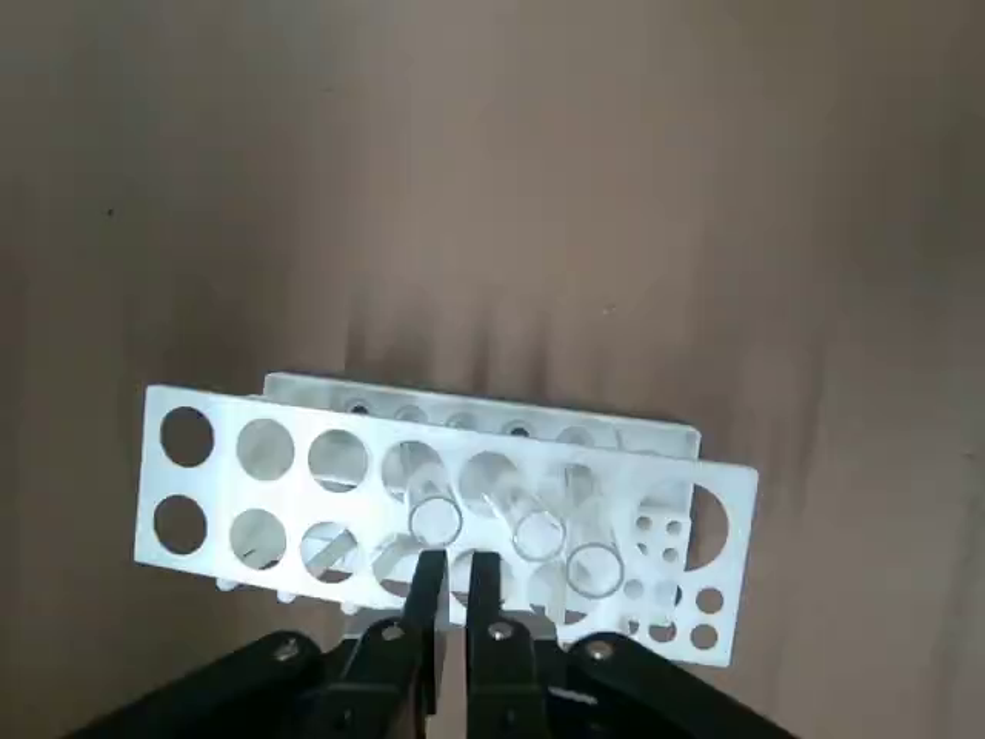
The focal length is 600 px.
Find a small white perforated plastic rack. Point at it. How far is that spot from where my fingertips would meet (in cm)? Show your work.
Where the fingertips would meet: at (461, 581), depth ≈ 15.6 cm
Small white perforated plastic rack: at (296, 493), depth ≈ 21.4 cm
Forward = object depth - fingertip depth = 21.4 - 15.6 = 5.8 cm
Right of the fingertips ≈ -6.3 cm
Down from the fingertips ≈ -1.1 cm
Distance = sqrt(forward^2 + right^2 + down^2) = sqrt(5.8^2 + (-6.3)^2 + (-1.1)^2) = 8.6 cm
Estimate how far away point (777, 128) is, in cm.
27.6
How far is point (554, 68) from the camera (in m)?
0.288
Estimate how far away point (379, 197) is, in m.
0.303
